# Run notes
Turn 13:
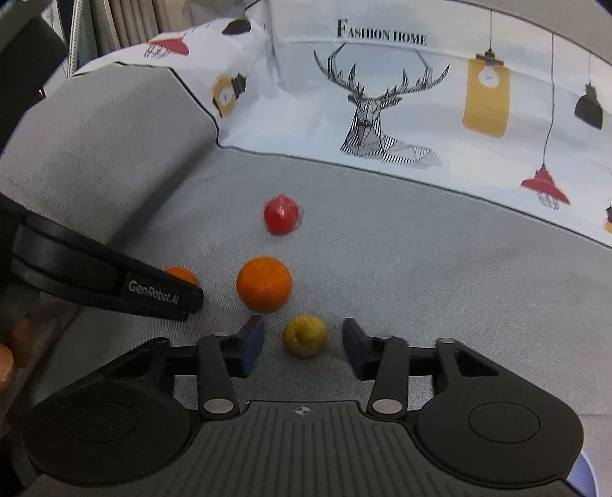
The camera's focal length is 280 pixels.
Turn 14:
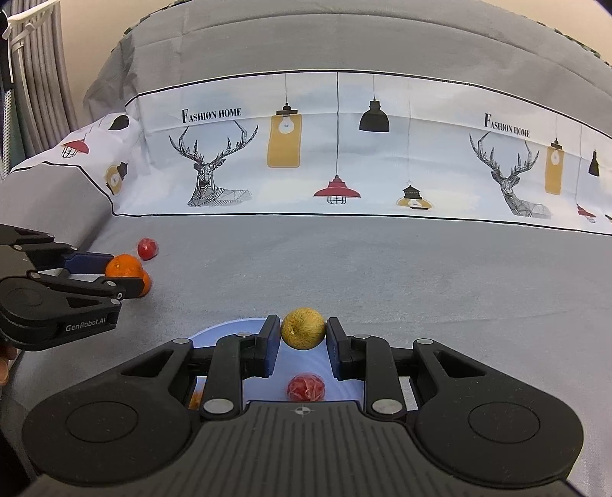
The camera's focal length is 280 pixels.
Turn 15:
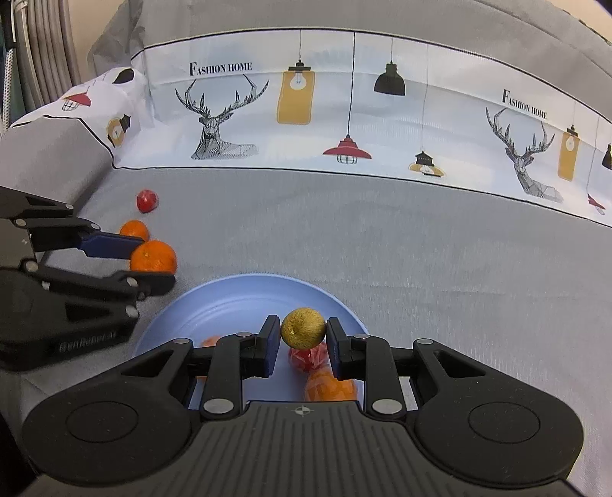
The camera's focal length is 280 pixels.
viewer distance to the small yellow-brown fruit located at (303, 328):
14.0 centimetres
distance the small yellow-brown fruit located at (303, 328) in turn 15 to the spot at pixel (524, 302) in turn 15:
28.6 centimetres
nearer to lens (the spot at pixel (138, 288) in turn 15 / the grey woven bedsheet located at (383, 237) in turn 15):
The spot at pixel (138, 288) in turn 15
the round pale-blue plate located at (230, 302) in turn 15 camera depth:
26.1 centimetres
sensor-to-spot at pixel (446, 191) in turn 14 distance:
49.5 centimetres
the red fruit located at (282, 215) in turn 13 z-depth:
23.7 centimetres
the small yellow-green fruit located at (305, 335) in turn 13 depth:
16.8 centimetres
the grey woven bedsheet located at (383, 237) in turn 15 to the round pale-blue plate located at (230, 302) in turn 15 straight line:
18.9 centimetres
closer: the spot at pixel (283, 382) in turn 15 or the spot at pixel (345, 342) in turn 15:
The spot at pixel (345, 342) in turn 15
